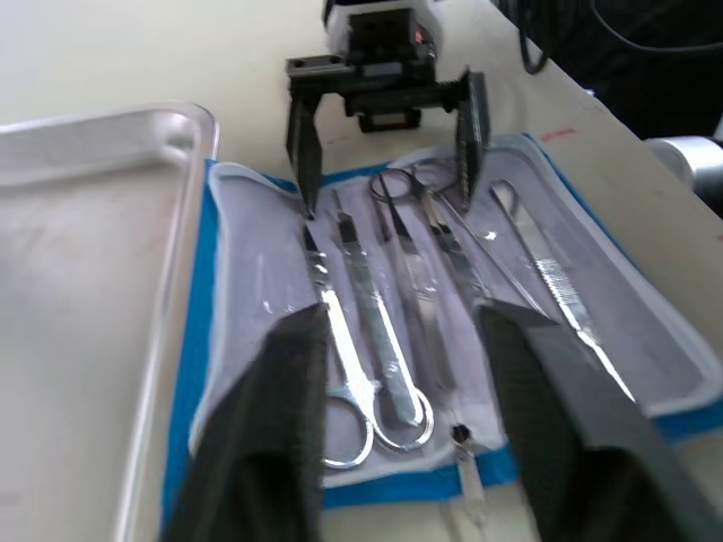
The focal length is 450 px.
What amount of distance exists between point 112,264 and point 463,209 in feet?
0.589

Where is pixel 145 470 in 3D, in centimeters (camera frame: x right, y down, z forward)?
(-7.5, 6.9, 14.9)

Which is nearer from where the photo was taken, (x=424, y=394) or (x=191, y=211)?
(x=424, y=394)

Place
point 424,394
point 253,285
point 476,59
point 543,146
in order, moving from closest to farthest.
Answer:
point 424,394, point 253,285, point 543,146, point 476,59

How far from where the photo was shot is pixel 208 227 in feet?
0.641

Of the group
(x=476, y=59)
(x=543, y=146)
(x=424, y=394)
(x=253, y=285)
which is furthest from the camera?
(x=476, y=59)

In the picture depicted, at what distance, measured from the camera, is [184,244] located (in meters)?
0.213

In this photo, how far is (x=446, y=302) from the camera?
0.181m

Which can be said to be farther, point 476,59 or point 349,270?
point 476,59

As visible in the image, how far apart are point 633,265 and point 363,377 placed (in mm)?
121

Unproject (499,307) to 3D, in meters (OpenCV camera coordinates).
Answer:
(0.028, 0.008, 0.091)

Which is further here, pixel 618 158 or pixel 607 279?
pixel 618 158

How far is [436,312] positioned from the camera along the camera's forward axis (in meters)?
0.179

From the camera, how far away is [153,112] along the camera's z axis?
267mm

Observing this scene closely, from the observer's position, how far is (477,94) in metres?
0.221

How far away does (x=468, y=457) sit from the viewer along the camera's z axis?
0.463 ft

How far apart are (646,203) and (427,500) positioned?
0.167 metres

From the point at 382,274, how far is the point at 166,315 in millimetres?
97

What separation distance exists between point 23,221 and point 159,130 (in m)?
0.097

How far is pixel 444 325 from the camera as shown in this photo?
17.4 cm

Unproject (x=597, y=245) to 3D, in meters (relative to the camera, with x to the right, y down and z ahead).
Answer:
(0.101, -0.010, 0.190)

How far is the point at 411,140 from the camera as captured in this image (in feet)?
0.850

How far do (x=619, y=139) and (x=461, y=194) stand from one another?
100mm
